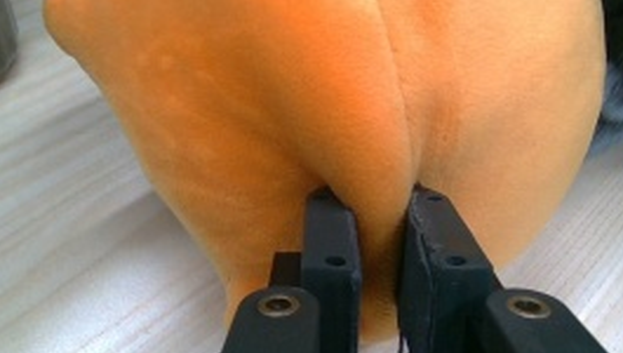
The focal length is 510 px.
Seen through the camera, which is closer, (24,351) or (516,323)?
(516,323)

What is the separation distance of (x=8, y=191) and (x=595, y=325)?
19.7cm

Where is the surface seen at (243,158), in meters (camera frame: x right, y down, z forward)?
(-0.013, -0.003, 0.098)

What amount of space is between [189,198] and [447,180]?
0.172 ft

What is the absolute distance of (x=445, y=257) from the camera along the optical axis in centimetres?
7.4

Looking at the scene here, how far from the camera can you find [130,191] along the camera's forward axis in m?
0.171

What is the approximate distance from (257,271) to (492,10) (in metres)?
0.077

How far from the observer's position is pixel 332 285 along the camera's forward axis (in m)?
0.074

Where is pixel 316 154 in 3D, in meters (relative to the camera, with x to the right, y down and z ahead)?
(0.001, -0.004, 0.089)

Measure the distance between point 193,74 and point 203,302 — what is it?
8.1 cm

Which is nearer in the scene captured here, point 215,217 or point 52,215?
point 215,217

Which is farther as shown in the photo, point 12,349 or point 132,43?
point 12,349

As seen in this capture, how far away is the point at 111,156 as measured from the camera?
0.178m

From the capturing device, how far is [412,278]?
3.28 inches

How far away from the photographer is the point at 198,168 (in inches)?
3.96

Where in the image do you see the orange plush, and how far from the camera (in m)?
[337,62], 0.080 m

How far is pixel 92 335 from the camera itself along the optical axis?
142 mm

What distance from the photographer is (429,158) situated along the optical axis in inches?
3.81
